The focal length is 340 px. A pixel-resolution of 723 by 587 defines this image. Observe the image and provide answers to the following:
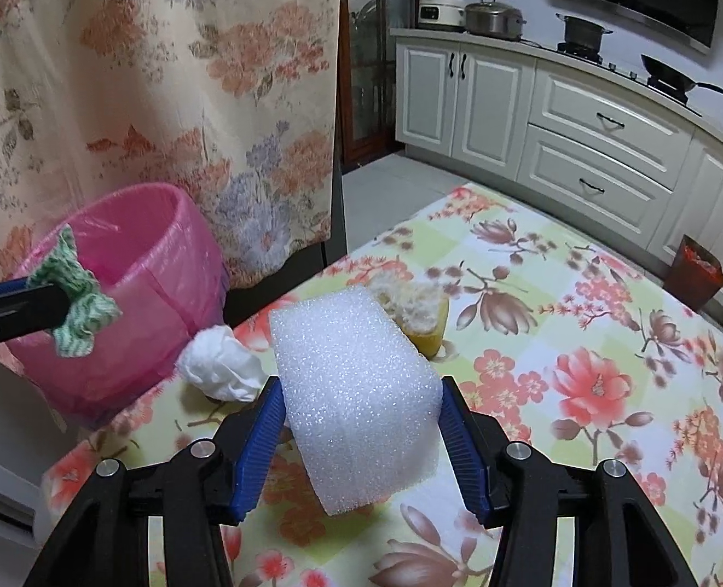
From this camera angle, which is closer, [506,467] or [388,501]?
[506,467]

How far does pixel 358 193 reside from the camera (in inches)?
64.00

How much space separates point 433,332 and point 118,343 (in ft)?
0.768

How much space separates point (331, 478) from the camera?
110 mm

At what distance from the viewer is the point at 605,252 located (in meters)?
0.323

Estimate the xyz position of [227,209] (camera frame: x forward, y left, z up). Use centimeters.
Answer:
(44.3, 19.0, 12.1)

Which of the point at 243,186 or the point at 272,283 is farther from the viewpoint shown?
the point at 272,283

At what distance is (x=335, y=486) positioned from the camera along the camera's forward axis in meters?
0.113

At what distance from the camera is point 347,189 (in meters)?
1.668

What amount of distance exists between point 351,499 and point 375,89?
2153 mm

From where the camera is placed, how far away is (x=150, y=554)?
135 mm

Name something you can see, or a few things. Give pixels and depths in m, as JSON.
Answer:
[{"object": "white foam block", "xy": [353, 390], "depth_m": 0.105}, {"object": "yellow sponge", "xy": [421, 313], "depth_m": 0.232}, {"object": "crumpled white tissue", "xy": [221, 362], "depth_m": 0.196}, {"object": "floral tablecloth", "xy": [605, 406], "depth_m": 0.197}, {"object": "bin", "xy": [139, 248], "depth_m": 0.371}]

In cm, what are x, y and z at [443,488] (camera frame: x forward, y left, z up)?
(17.3, -4.9, -11.6)

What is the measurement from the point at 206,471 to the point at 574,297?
321mm

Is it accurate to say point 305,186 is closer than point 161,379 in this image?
No

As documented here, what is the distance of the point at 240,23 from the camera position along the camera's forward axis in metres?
0.326

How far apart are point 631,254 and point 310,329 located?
168.9 centimetres

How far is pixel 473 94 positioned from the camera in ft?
4.456
